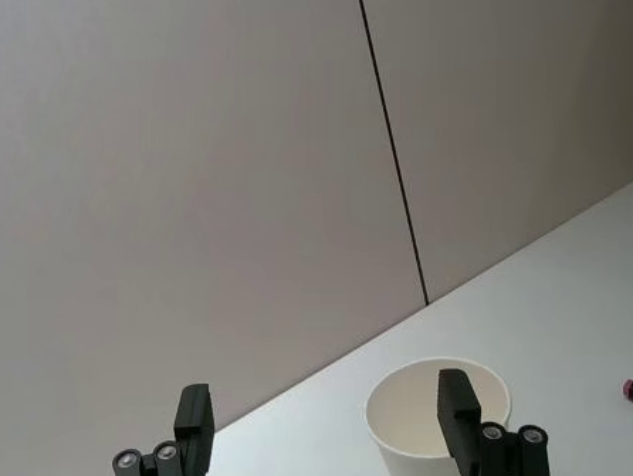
How far does the camera sit from pixel (117, 154)?
44 cm

How far does the camera sit from pixel (484, 172)?
65 cm

How far does the camera sit from pixel (564, 456)?
42 cm

